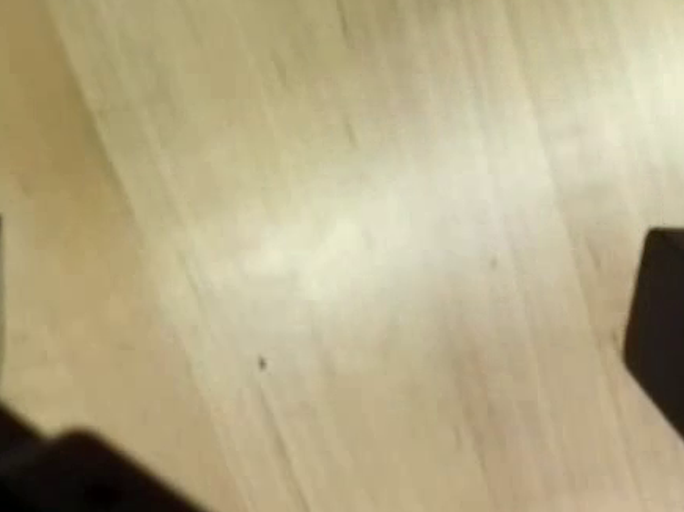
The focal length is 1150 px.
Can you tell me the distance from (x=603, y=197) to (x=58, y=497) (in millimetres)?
168

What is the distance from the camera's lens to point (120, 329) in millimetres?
248

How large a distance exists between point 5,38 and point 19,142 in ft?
0.073

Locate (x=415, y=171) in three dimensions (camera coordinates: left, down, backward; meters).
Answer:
(-0.014, -0.017, -0.235)

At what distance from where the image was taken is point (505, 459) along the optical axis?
0.267m

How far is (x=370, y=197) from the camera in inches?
9.34

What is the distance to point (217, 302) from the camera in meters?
0.246

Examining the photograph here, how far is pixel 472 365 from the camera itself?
0.839ft

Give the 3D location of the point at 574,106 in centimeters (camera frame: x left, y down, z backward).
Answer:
(-4.3, -2.9, -23.1)

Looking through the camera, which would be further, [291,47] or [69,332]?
[69,332]

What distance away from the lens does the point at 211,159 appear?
23.2cm

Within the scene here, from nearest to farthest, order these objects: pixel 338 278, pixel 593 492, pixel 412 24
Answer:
pixel 412 24 < pixel 338 278 < pixel 593 492

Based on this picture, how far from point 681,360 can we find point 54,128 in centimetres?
12.5

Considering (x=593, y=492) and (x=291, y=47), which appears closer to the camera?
(x=291, y=47)

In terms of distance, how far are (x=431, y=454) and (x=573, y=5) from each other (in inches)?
4.03

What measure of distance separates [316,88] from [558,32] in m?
0.046

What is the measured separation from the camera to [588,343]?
0.835 ft

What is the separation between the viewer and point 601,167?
0.778 ft

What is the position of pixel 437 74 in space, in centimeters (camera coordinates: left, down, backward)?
(-1.8, -3.5, -22.7)

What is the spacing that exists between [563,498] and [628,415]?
0.080 feet

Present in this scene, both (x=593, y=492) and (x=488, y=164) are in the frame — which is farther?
(x=593, y=492)

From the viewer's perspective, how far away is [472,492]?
270 millimetres

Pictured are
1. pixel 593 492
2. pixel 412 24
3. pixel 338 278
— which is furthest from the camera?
pixel 593 492
